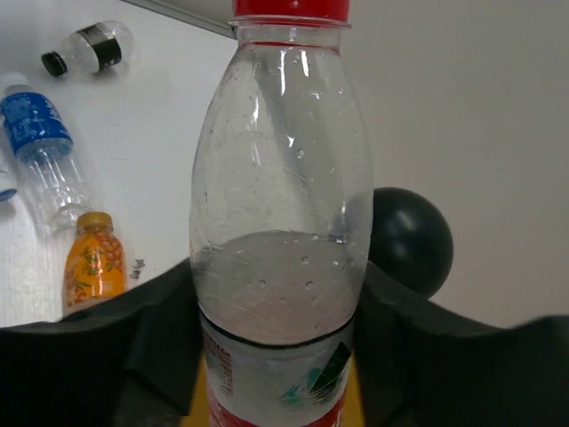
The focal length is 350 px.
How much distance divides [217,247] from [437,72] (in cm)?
52.0

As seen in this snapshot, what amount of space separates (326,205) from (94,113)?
56.3 cm

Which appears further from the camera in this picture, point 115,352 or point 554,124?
point 554,124

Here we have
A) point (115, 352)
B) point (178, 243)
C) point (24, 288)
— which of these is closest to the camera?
point (115, 352)

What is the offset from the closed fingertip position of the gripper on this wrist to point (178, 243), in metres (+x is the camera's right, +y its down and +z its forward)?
(-0.163, 0.029, 0.366)

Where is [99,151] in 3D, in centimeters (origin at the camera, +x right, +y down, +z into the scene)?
(-28.4, -8.7, 50.8)

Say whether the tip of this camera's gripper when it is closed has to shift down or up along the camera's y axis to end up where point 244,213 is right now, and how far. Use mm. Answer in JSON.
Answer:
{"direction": "up", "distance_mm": 19}

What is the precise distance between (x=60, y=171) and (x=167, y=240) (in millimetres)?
167

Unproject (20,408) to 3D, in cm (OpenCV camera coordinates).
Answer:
(-3.7, 2.7, 4.7)

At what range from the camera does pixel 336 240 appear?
0.300ft

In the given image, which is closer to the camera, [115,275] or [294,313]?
[294,313]

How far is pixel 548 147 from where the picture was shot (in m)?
0.40

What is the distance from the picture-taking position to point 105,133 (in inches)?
20.72

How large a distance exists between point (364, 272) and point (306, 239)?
0.107 ft

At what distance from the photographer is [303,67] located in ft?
0.27

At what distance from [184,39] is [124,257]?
51.3cm

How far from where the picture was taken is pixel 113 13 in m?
0.64

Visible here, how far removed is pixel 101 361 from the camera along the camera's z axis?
60 mm

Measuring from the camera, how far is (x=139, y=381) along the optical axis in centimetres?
7.5

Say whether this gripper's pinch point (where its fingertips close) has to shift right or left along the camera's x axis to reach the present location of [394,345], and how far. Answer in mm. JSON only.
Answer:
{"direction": "right", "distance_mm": 27}

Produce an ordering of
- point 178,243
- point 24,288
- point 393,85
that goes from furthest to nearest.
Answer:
point 393,85 > point 178,243 > point 24,288

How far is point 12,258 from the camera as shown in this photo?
0.39 metres

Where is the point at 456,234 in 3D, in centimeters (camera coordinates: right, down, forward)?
(22.6, 3.2, 47.9)

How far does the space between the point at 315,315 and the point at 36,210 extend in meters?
0.47

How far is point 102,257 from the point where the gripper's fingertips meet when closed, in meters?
0.32

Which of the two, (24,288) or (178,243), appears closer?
(24,288)

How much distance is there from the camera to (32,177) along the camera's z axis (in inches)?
17.31
